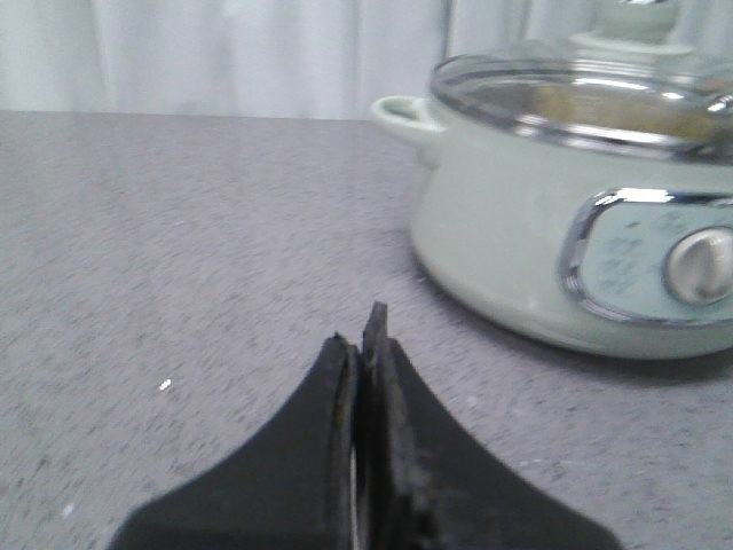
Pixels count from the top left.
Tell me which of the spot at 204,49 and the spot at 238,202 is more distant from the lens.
The spot at 204,49.
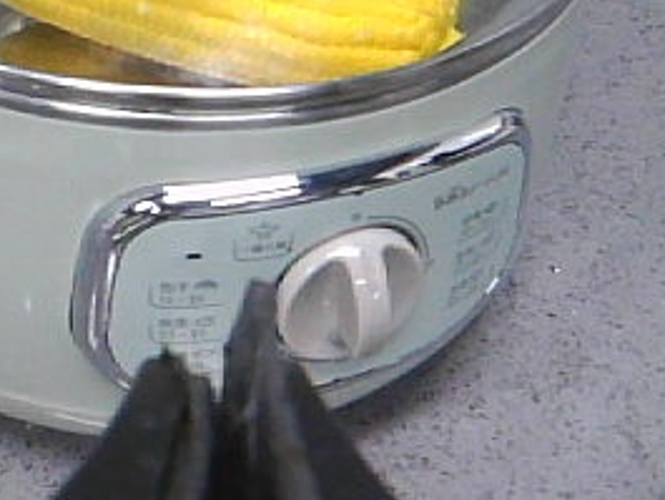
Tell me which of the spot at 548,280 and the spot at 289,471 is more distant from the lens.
The spot at 548,280.
